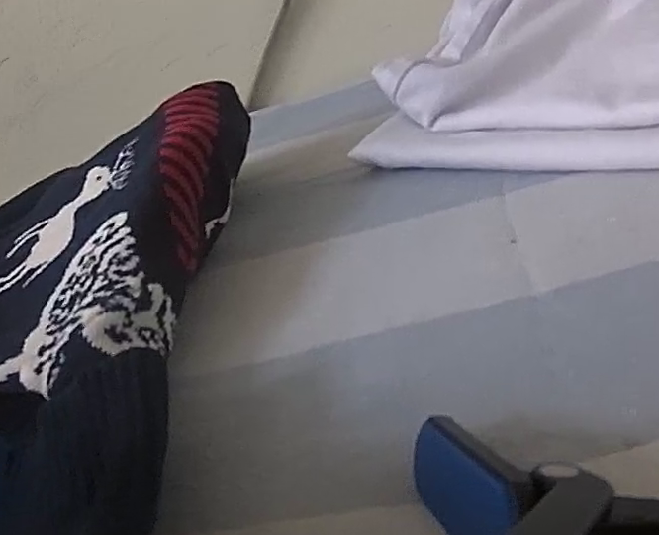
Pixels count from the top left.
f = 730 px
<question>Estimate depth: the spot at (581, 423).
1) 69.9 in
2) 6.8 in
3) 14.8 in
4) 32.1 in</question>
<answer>2)</answer>
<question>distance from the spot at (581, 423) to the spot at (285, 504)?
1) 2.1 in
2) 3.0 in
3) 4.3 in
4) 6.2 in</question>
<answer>2)</answer>
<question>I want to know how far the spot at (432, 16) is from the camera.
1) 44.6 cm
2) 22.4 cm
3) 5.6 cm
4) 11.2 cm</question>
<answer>1)</answer>
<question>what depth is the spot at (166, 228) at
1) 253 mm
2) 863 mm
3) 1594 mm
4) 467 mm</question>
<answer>1)</answer>
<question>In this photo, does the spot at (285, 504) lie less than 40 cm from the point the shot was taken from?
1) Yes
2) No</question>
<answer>1)</answer>
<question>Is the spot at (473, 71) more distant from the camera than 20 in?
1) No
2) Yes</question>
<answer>1)</answer>
